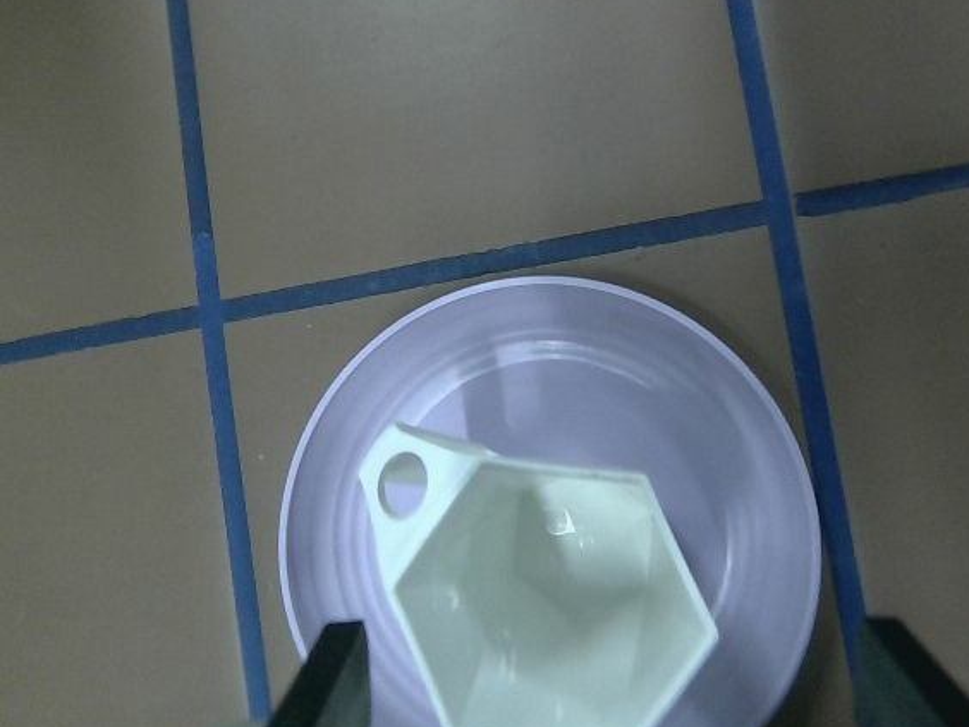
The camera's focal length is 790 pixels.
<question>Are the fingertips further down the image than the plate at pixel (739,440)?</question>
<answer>Yes.</answer>
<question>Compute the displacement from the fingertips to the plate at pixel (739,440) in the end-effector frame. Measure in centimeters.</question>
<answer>5.7 centimetres right, 0.5 centimetres up and 13.8 centimetres forward in the hand's frame.</answer>
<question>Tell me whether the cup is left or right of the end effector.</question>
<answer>Going by the photo, left.</answer>
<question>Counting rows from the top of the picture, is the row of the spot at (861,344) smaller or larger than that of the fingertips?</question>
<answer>The row number is smaller for the spot at (861,344).</answer>
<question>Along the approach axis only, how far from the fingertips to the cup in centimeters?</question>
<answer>About 13.9 centimetres.</answer>
